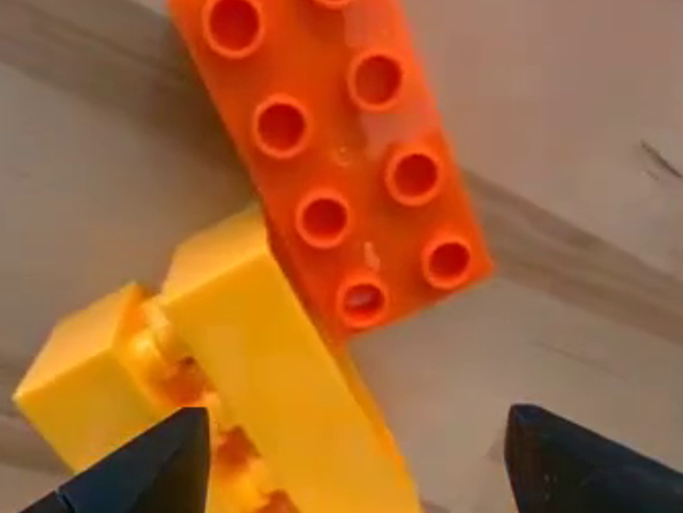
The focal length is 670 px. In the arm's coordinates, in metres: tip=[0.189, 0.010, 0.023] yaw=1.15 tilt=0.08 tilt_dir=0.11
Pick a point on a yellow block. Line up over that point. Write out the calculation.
Yellow block: at (244, 426)
Going straight down, the gripper lands at: (373, 435)
Offset right in the image ≈ -0.022 m
Offset up in the image ≈ 0.002 m
Image right, in the arm's axes = (cos(yaw), sin(yaw)) = (cos(1.15), sin(1.15)) = (0.408, 0.913)
Image up, in the arm's axes = (-sin(yaw), cos(yaw)) = (-0.913, 0.408)
Move = offset right * image right + offset up * image up = -0.022 * (0.408, 0.913) + 0.002 * (-0.913, 0.408) = (-0.011, -0.019) m
Target = tip + move = (0.189, 0.010) + (-0.011, -0.019) = (0.178, -0.009) m
Length of the move = sqrt((-0.011)^2 + (-0.019)^2) = 0.022 m
Lined up before the move (within 0.02 m)? 0.022 >= 0.02, so no
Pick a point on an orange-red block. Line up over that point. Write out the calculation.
Orange-red block: at (342, 141)
Going straight down, the gripper lands at: (373, 435)
Offset right in the image ≈ -0.006 m
Offset up in the image ≈ 0.047 m
Image right, in the arm's axes = (cos(yaw), sin(yaw)) = (cos(1.15), sin(1.15)) = (0.408, 0.913)
Image up, in the arm's axes = (-sin(yaw), cos(yaw)) = (-0.913, 0.408)
Move = offset right * image right + offset up * image up = -0.006 * (0.408, 0.913) + 0.047 * (-0.913, 0.408) = (-0.045, 0.014) m
Target = tip + move = (0.189, 0.010) + (-0.045, 0.014) = (0.144, 0.024) m
Length of the move = sqrt((-0.045)^2 + 0.014^2) = 0.047 m
Lined up before the move (within 0.02 m)? 0.047 >= 0.02, so no
